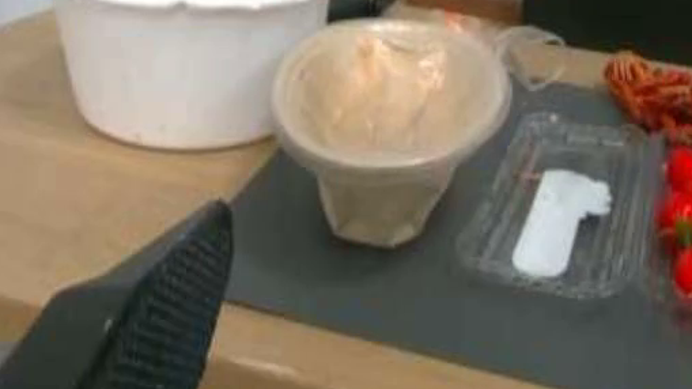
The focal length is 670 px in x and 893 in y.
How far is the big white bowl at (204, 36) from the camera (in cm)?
48.1
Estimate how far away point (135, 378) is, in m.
0.09
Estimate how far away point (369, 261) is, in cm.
40.9
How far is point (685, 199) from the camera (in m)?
0.45
